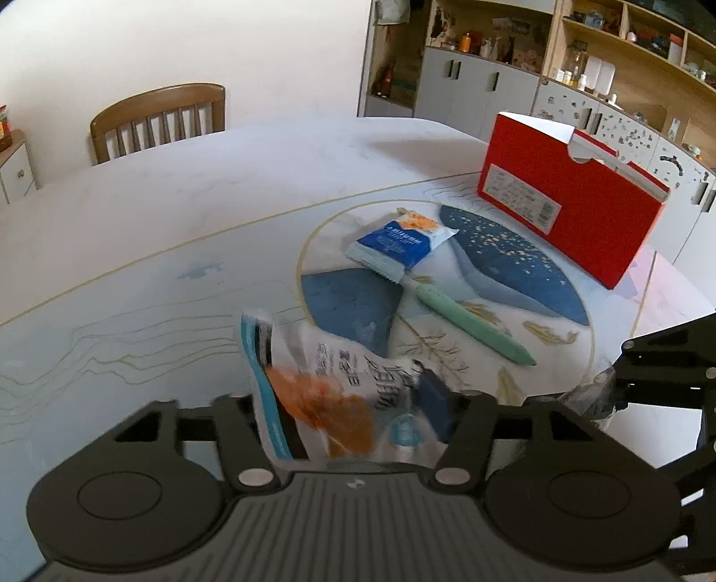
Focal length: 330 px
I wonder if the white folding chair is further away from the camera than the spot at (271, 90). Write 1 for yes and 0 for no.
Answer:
I can't see the white folding chair here.
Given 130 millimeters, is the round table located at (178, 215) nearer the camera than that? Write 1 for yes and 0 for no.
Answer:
0
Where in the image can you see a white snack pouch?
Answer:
(322, 384)
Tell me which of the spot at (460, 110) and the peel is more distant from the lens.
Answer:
I don't see any peel in this image.
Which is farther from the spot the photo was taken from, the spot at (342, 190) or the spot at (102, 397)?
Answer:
The spot at (342, 190)
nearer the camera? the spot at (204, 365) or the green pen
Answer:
The spot at (204, 365)
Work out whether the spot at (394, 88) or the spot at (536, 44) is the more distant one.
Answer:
The spot at (394, 88)
